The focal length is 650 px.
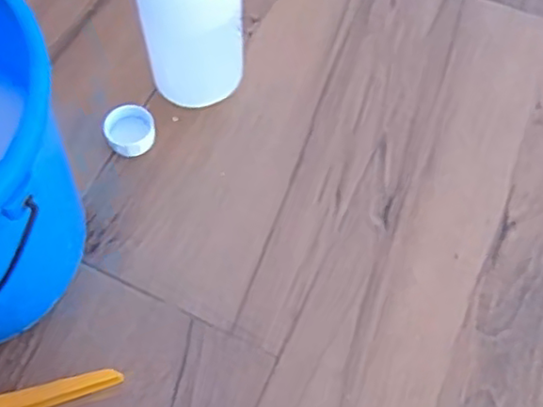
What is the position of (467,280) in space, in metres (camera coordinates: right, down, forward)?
(0.179, 0.070, 0.609)

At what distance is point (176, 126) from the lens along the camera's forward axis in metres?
0.679

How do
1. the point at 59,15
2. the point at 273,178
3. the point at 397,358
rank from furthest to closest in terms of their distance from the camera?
the point at 59,15
the point at 273,178
the point at 397,358

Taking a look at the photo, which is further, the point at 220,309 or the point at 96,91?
the point at 96,91

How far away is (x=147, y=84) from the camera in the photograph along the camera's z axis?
699 millimetres

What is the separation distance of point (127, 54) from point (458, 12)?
37.7 centimetres

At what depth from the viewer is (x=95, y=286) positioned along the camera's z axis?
59.9cm

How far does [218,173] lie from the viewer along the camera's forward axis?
0.652 meters

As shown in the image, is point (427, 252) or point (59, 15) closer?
point (427, 252)

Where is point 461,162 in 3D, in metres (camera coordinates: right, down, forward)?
(0.189, -0.042, 0.661)

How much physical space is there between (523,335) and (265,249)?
0.240 meters

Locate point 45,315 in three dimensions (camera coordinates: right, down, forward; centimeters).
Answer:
(-20.3, 10.1, 57.3)

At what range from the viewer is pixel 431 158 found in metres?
0.660

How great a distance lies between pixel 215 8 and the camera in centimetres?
56.5

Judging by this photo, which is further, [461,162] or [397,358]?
[461,162]

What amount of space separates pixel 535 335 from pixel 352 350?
0.162 m

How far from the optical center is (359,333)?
0.587 m

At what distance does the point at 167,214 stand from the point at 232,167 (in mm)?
82

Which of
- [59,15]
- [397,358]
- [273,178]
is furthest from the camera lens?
[59,15]

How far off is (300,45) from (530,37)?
25.0cm

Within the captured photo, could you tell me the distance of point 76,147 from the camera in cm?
67.1

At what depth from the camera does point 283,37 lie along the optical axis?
0.730m

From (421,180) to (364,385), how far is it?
0.210 m
